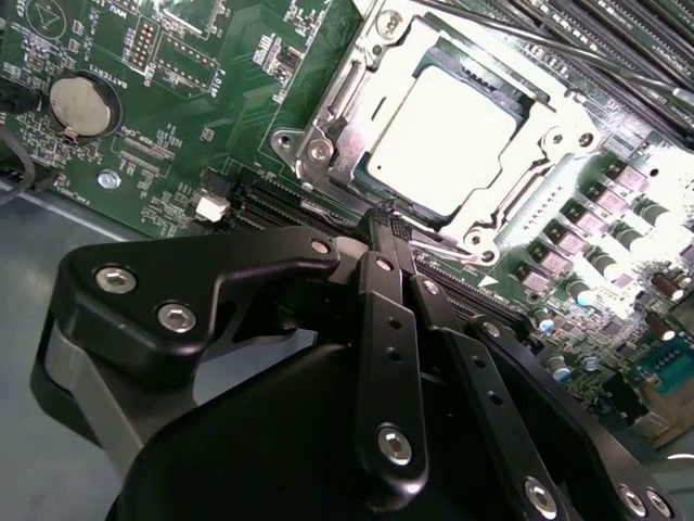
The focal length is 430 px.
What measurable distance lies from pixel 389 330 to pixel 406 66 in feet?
0.294

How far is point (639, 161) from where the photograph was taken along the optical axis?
0.159 metres

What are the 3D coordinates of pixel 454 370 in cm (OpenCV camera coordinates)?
(2.3, 2.4, 9.1)

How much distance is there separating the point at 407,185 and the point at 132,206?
10.8cm

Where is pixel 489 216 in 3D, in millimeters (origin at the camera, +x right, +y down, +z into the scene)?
(56, -16, 168)

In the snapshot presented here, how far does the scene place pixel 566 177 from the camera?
162 mm

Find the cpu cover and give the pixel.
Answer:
(337, 103)

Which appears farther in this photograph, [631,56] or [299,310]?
[631,56]

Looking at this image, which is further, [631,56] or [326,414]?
[631,56]

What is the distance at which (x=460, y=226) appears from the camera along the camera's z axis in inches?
6.50

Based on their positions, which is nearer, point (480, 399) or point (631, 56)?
point (480, 399)

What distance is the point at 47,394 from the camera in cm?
7.8

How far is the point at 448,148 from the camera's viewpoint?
0.490ft

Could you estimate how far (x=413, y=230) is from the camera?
0.170m

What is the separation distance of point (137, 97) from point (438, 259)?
5.08 inches

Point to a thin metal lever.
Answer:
(434,246)

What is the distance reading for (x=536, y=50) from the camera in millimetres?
139

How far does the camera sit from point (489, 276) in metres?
0.184

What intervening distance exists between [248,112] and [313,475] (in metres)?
0.125
